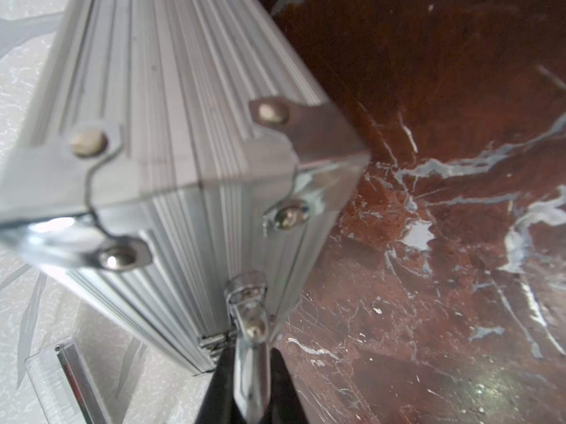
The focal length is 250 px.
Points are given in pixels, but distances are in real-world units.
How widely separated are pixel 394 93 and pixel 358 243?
0.096 meters

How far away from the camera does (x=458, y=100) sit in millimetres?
115

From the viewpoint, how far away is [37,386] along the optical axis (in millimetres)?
394

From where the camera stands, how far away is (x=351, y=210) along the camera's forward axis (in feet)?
0.603

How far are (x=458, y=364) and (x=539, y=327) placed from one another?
0.190ft

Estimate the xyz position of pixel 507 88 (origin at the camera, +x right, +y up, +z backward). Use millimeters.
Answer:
(80, 42, -104)

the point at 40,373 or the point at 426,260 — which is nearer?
the point at 426,260

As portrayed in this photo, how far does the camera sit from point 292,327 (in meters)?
0.353

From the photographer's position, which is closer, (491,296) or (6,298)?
(491,296)

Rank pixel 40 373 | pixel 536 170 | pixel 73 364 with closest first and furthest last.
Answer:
pixel 536 170 → pixel 40 373 → pixel 73 364

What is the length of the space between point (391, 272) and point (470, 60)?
117 mm

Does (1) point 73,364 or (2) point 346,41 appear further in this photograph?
(1) point 73,364

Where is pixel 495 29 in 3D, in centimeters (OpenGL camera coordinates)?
(7.3, 5.9, -9.9)

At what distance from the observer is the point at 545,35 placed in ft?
0.304

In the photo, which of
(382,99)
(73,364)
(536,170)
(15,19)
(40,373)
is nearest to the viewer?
(536,170)

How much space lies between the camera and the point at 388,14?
11.9 cm

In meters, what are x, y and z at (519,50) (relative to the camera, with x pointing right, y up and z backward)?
(0.078, 0.051, -0.098)

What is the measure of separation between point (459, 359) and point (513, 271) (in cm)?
7.3

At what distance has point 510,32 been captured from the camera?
0.319ft

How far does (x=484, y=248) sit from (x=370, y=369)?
16.9cm

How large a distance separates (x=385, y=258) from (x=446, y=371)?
0.081 m

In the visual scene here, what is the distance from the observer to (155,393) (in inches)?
22.45

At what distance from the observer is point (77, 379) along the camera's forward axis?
1.418 feet
